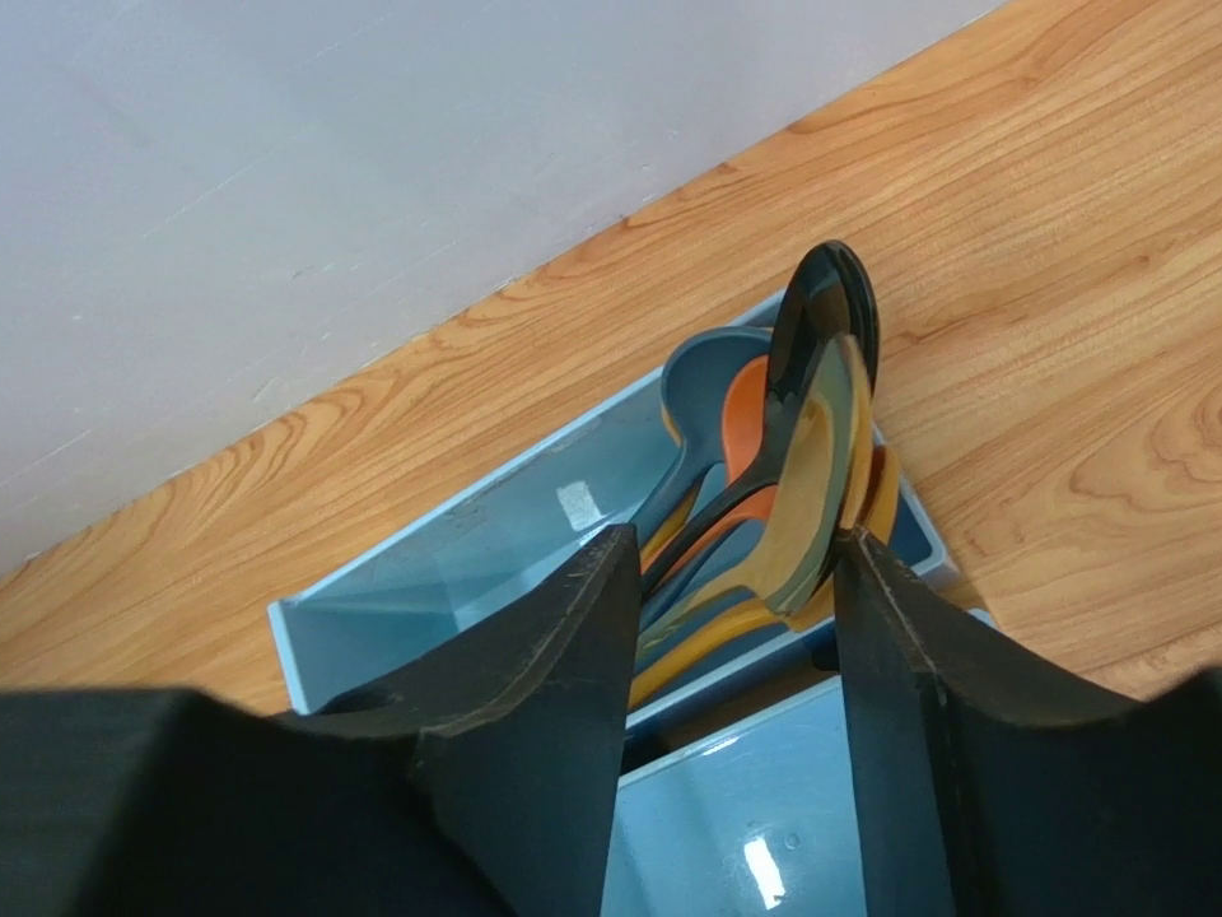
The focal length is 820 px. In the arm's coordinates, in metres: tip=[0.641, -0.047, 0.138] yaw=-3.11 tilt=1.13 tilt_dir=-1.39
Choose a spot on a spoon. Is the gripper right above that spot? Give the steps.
Spoon: pixel (713, 354)
Where the gripper would land: (843, 590)
Gap right in the image ≈ -0.011 m
Gap up in the image ≈ 0.046 m
Image right, in the arm's axes = (cos(yaw), sin(yaw)) = (cos(-3.11), sin(-3.11)) = (-1.000, -0.032)
Image up, in the arm's axes = (-sin(yaw), cos(yaw)) = (0.032, -1.000)
Move = gap right × image right + gap up × image up = -0.011 × (-1.000, -0.032) + 0.046 × (0.032, -1.000) = (0.012, -0.046) m
Target = tip + move = (0.641, -0.047) + (0.012, -0.046) = (0.653, -0.093) m
Length of the move = √(0.012² + (-0.046)²) = 0.048 m
Lined up (within 0.02 m)? 0.048 ≥ 0.02, so no
